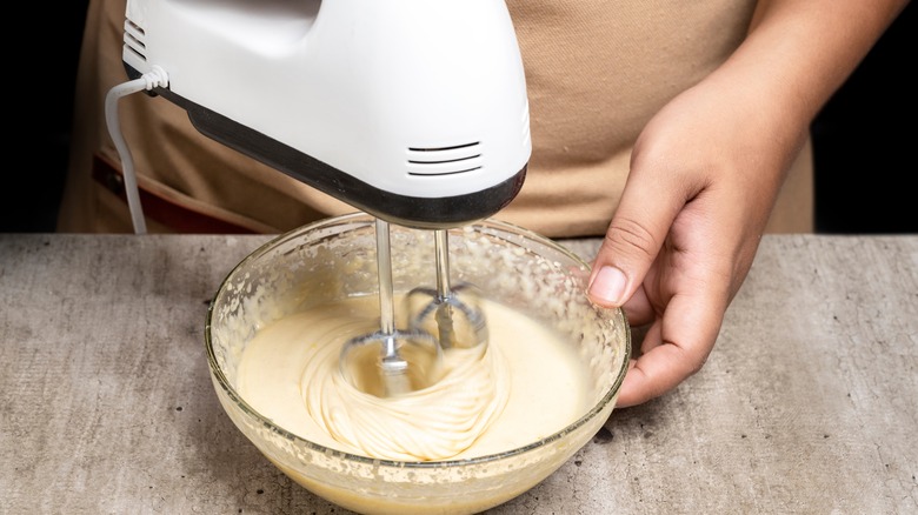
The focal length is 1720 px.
What's the camera depth reading for the bowl rim? Tell me briefly. -> About 775mm from the camera.
What's the depth of the black trim on mixer in this frame? Tell me briefly. -> 761mm or so.
How far does pixel <577, 193> lie from the point of view of this shot? Tell me briefly. -> Roughly 1119mm from the viewpoint.
Distance of the bowl rim at <408, 462> relative to pixel <210, 423>? Answer in a sentence. -> It comes to 174mm.
Estimate the distance between the camera and pixel <210, 423>. Tell me briefly. -> About 910mm from the camera.
Depth check: is pixel <454, 185> in front of pixel <698, 395> from the camera's point of view? -> Yes
What's the straight distance from pixel <698, 395> over to the black trim on mixer at <344, 180>? Tell me briefly. -> 282mm
